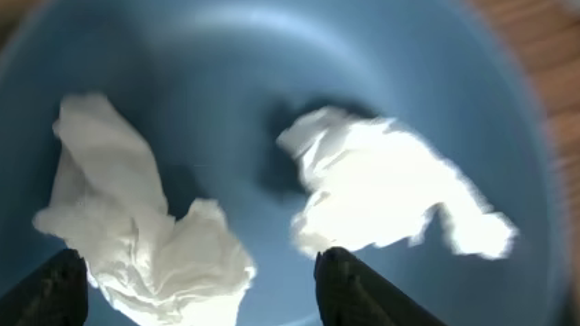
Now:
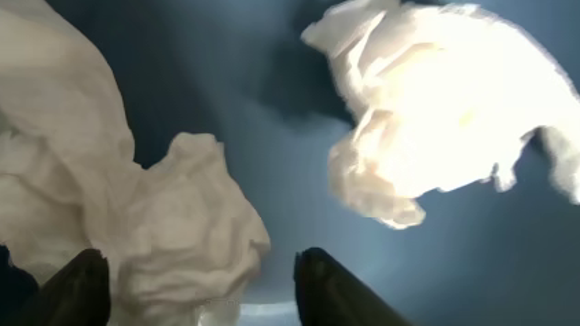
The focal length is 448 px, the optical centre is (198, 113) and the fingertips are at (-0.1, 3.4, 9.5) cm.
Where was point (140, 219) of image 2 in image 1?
[175, 253]
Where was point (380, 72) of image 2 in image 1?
[325, 166]
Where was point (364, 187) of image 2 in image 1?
[312, 243]
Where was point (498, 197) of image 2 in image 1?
[413, 251]
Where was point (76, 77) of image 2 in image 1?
[133, 161]
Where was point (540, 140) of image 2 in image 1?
[438, 212]
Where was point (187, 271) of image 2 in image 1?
[204, 288]
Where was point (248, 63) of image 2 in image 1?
[240, 155]
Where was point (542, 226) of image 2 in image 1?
[440, 271]
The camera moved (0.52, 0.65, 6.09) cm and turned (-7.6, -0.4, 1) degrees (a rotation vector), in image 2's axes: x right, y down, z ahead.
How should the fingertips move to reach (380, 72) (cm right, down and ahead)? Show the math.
Match in image 1: (325, 166)
Lens distortion: small
Corrected for the turn = (325, 166) rotated by (7.6, 0.4, -1) degrees = (328, 104)
Shift in x = 328 - 380 = -52 px
Pixels from centre = 328 - 198 = 130 px
Depth = (focal length · move right - pixels from centre · move ahead) / shift = (448 · 0.52 - 130 · 6.09) / (-52) = (232.96 - 791.7) / (-52) = -558.74 / (-52) = 10.7 cm
Right of the camera = (x - centre x) · depth / focal length = (380 - 198) · 10.7 / 448 = 4.3 cm
Down from the camera = (y - centre y) · depth / focal length = (72 - 113) · 10.7 / 448 = -1.0 cm
Offset = (right, down, depth) - fingertips = (4.3, -1.0, 10.7) - (-0.1, 3.4, 9.5) = (4.4, -4.4, 1.2) cm
Between the fingers? no
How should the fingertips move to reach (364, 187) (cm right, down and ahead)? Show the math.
Match in image 1: (312, 243)
Lens distortion: small
Corrected for the turn = (312, 243) rotated by (7.6, 0.4, -1) degrees = (314, 179)
Shift in x = 314 - 364 = -50 px
Pixels from centre = 314 - 198 = 116 px
Depth = (focal length · move right - pixels from centre · move ahead) / shift = (448 · 0.52 - 116 · 6.09) / (-50) = (232.96 - 706.44) / (-50) = -473.48 / (-50) = 9.5 cm
Right of the camera = (x - centre x) · depth / focal length = (364 - 198) · 9.5 / 448 = 3.5 cm
Down from the camera = (y - centre y) · depth / focal length = (187 - 113) · 9.5 / 448 = 1.6 cm
Offset = (right, down, depth) - fingertips = (3.5, 1.6, 9.5) - (-0.1, 3.4, 9.5) = (3.6, -1.8, 0.0) cm
Between the fingers? maybe
